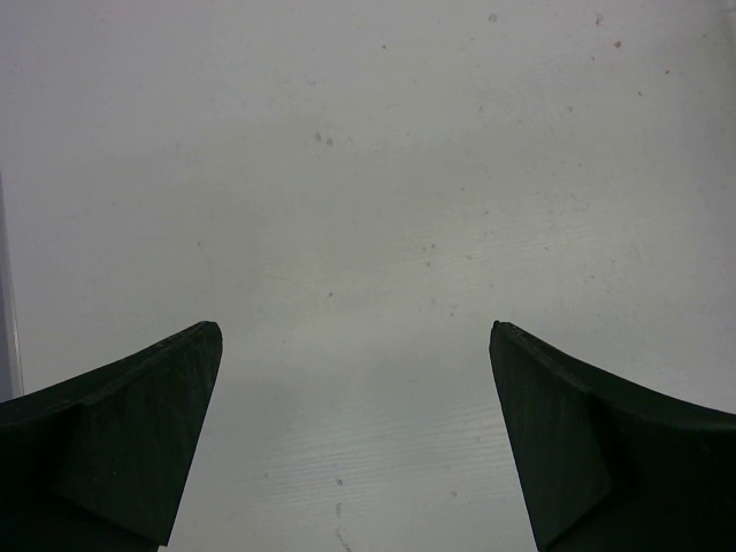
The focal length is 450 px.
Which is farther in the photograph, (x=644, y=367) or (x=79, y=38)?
(x=79, y=38)

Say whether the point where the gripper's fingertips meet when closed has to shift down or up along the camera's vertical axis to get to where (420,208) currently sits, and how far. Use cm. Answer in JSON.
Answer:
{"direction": "up", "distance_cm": 7.8}

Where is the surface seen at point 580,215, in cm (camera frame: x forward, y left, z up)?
(36.5, -17.1, 5.4)

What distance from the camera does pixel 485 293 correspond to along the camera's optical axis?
366 mm

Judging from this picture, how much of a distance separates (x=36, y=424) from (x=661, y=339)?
0.40 metres

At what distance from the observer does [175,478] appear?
116mm

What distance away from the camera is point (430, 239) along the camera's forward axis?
1.223 ft

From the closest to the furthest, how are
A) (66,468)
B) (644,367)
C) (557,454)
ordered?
(66,468), (557,454), (644,367)

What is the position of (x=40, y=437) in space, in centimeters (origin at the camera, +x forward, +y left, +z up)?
(6.9, 5.1, -2.4)

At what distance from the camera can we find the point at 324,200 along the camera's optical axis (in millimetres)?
382

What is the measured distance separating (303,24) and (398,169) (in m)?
0.16

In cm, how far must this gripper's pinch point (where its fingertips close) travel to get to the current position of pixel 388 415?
23.5

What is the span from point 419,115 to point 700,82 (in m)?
0.23

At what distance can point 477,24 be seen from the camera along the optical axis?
38.4 centimetres

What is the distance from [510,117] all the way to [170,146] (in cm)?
29.5

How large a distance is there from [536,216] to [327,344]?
0.661 ft

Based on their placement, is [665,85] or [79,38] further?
[79,38]

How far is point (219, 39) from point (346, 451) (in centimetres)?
37.6

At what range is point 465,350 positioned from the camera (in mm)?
364

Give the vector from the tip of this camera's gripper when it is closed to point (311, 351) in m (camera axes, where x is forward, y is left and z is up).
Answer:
(0.224, 0.044, -0.041)

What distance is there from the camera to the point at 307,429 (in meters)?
0.37

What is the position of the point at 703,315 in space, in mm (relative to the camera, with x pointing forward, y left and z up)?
(352, -263, -26)

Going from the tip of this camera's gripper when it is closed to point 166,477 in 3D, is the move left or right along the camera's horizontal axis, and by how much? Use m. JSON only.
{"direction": "left", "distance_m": 0.045}

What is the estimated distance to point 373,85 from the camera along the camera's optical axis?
0.39 m

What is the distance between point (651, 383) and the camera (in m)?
0.35

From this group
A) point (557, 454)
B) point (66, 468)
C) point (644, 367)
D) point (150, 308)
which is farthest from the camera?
point (150, 308)
